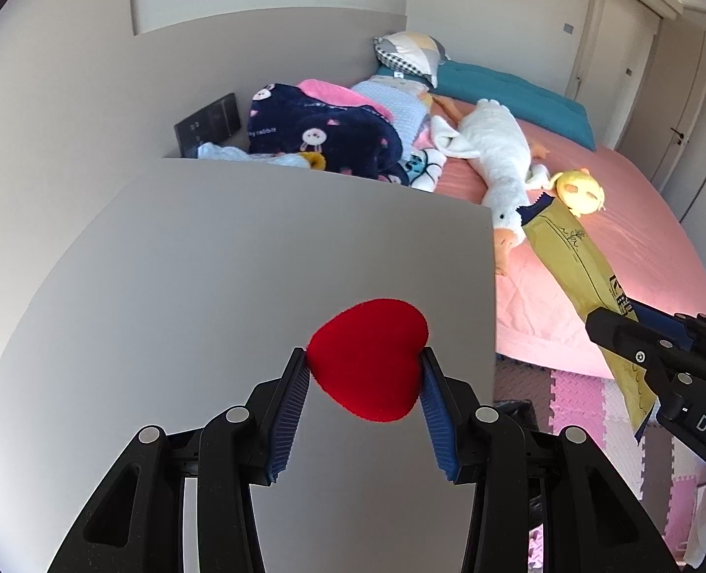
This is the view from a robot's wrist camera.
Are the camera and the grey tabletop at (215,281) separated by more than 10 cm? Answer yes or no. yes
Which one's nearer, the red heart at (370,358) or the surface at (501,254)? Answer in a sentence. It looks like the red heart at (370,358) is nearer.
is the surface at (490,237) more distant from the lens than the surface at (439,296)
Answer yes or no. yes
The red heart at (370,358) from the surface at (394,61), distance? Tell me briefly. roughly 172.5 cm
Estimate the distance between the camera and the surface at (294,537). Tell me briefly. Maybe 12.7 cm.
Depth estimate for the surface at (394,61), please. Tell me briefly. Roughly 129.6 cm.
